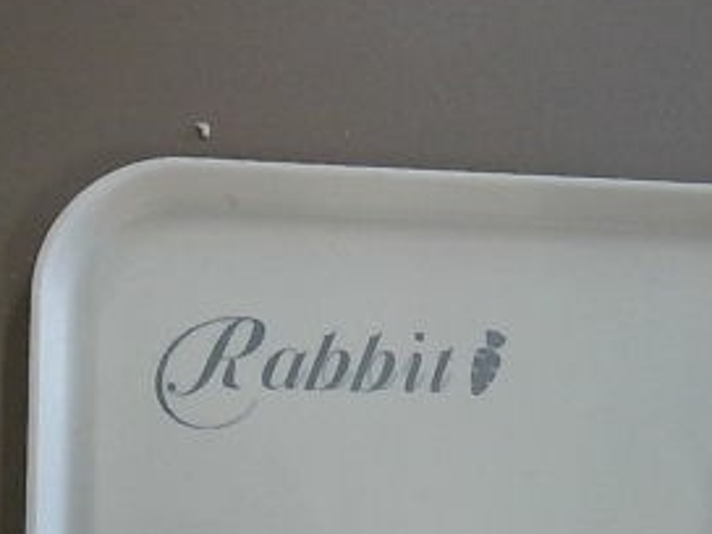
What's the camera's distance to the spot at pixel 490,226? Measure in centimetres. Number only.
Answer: 31.7
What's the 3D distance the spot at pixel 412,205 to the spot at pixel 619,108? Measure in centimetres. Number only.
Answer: 6.7
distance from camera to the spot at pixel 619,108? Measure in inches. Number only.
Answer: 13.3
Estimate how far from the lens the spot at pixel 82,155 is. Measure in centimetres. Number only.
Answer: 29.7
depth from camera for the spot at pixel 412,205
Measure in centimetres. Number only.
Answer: 31.1
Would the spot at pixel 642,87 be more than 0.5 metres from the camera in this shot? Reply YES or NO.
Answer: NO
